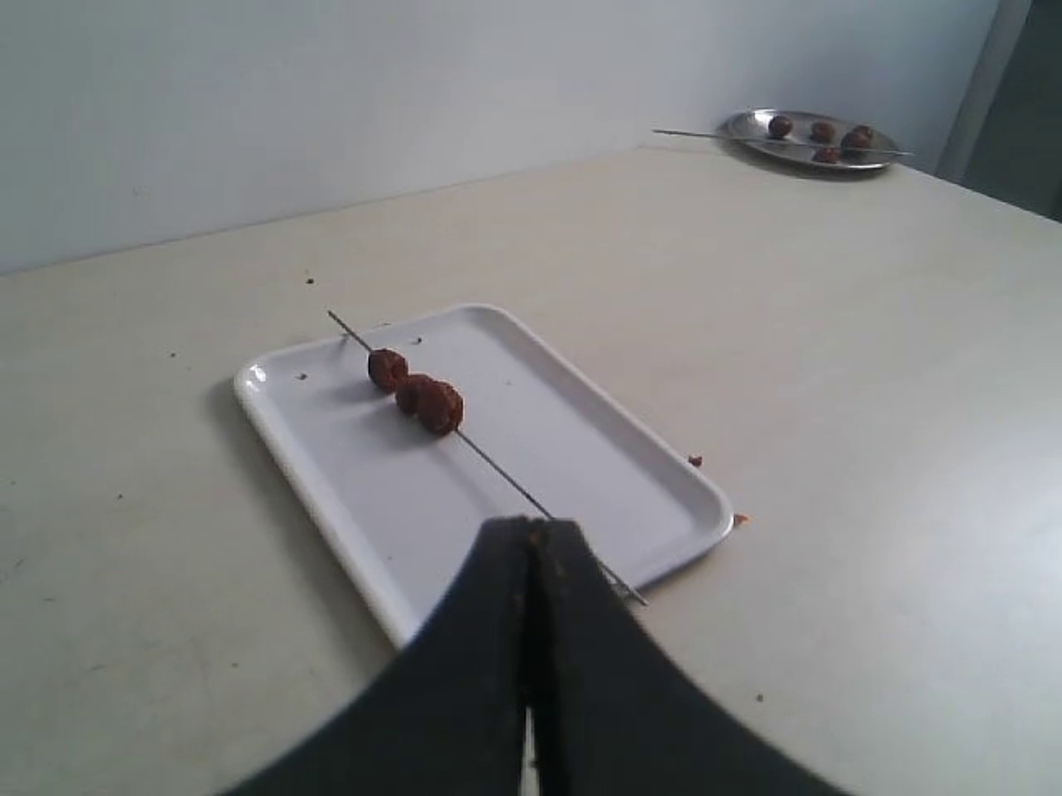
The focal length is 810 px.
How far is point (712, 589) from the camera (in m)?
0.396
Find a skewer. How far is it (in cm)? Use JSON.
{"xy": [334, 315], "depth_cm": 57.5}
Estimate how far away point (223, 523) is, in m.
0.408
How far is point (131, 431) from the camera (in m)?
0.459
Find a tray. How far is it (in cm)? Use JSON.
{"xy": [400, 498], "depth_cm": 42.9}
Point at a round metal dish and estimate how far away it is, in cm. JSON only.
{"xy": [750, 123], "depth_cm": 102.3}
